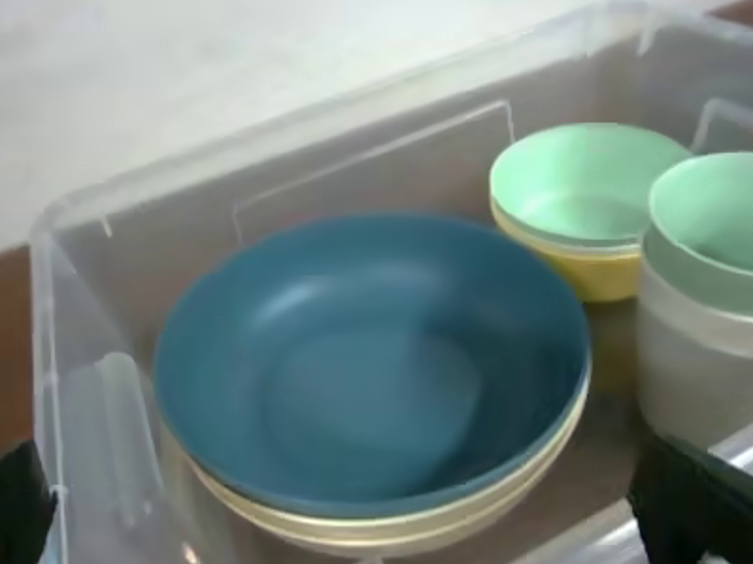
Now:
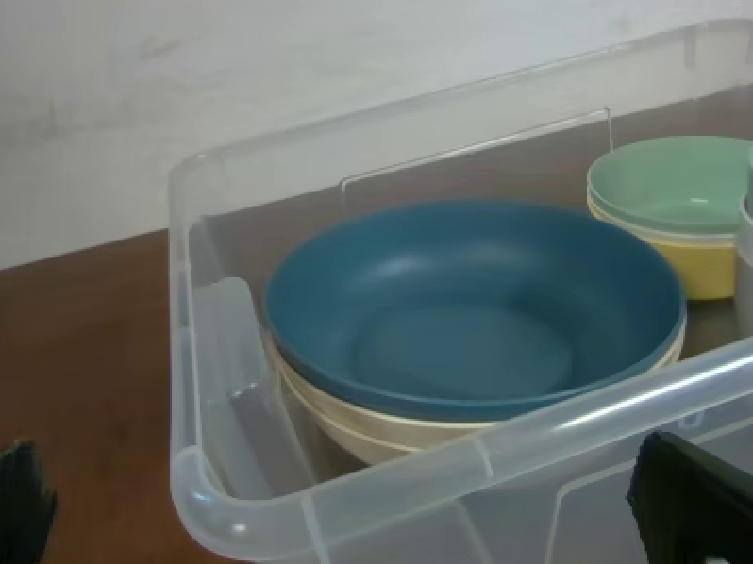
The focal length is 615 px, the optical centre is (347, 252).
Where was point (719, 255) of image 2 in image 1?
[623, 265]
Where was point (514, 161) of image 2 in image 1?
[413, 164]
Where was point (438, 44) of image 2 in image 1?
[328, 15]
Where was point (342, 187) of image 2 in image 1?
[230, 214]
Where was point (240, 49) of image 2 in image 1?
[106, 36]
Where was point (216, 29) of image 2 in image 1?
[73, 14]
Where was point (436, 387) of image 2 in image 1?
[346, 439]
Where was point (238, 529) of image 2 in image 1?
out of view
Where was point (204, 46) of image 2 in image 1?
[63, 34]
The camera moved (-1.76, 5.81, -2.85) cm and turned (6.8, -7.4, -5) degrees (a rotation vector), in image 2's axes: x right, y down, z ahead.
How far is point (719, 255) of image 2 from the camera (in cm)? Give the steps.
In image 1: (623, 265)
Lens distortion: small
With the camera's turn undone = (623, 265) rotated by (-6.8, 7.4, 5) degrees = (723, 372)
Shift in y = 372 - 255 = 117 px
Pixels from centre = 372 - 252 = 120 px
Depth = (focal length * move down - pixels from centre * move ahead) / shift = (615 * 5.81 - 120 * (-2.85)) / 117 = (3573.15 - (-342)) / 117 = 3915.15 / 117 = 33.5 cm
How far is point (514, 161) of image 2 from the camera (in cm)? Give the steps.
In image 1: (413, 164)
Lens distortion: small
With the camera's turn undone = (413, 164) rotated by (-6.8, 7.4, 5) degrees = (498, 246)
Shift in y = 246 - 161 = 85 px
Pixels from centre = 246 - 252 = -6 px
Depth = (focal length * move down - pixels from centre * move ahead) / shift = (615 * 5.81 - (-6) * (-2.85)) / 85 = (3573.15 - 17.1) / 85 = 3556.05 / 85 = 41.8 cm
